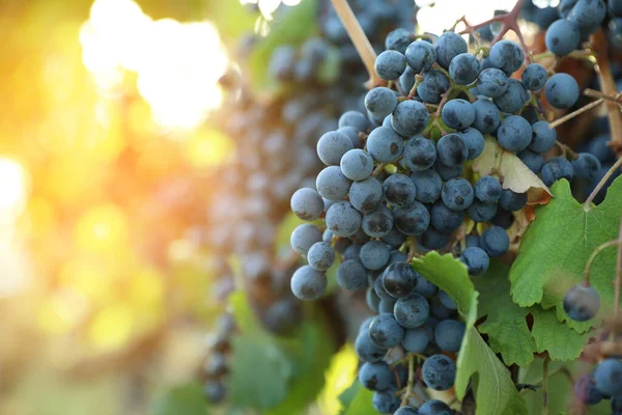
Measured in 3D, the distance from the grape leaf at (473, 342) to the green leaf at (504, 316) is 35 mm.
Of the green leaf at (504, 316) and the dark blue grape at (582, 303), the lower depth value goes to the dark blue grape.
The range from the camera to the grape leaf at (473, 342) is 329 mm.
From the lens, the vine stem at (575, 113) is about 354 mm away.
The distance from the camera to the point at (505, 106) is 350 mm.
